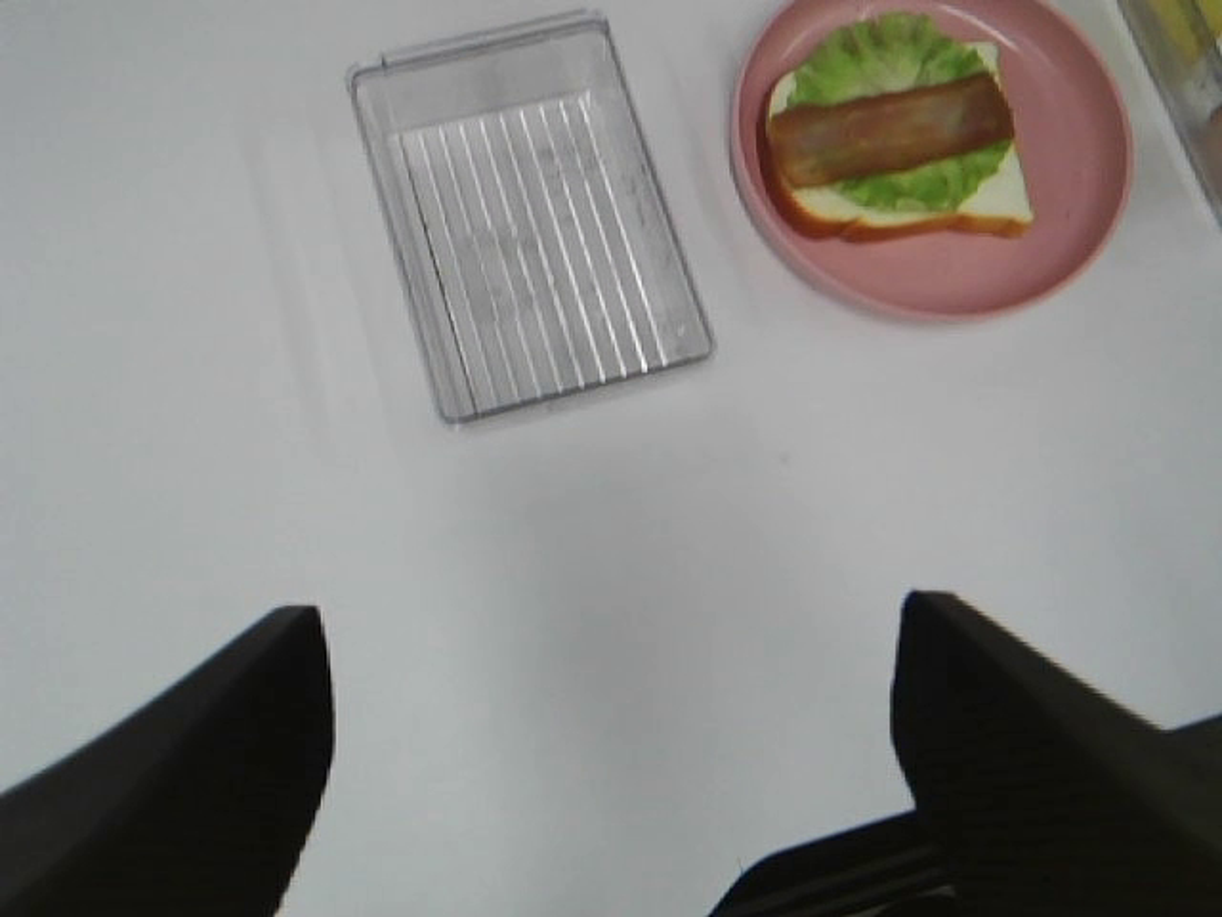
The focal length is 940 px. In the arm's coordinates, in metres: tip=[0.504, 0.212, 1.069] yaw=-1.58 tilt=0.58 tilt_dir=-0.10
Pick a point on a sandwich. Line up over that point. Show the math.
Sandwich: at (888, 128)
Where the gripper would land: (548, 630)
Offset right in the picture: about 0.168 m
Offset up in the picture: about 0.253 m
Picture right, in the arm's axes = (cos(yaw), sin(yaw)) = (cos(-1.58), sin(-1.58)) = (-0.009, -1.000)
Picture up, in the arm's axes = (-sin(yaw), cos(yaw)) = (1.000, -0.009)
Move = offset right * picture right + offset up * picture up = 0.168 * (-0.009, -1.000) + 0.253 * (1.000, -0.009) = (0.251, -0.170) m
Target = tip + move = (0.504, 0.212) + (0.251, -0.170) = (0.755, 0.042) m
Distance to move = sqrt(0.251^2 + (-0.170)^2) = 0.303 m
Already lined up (within 0.02 m)? 0.303 >= 0.02, so no
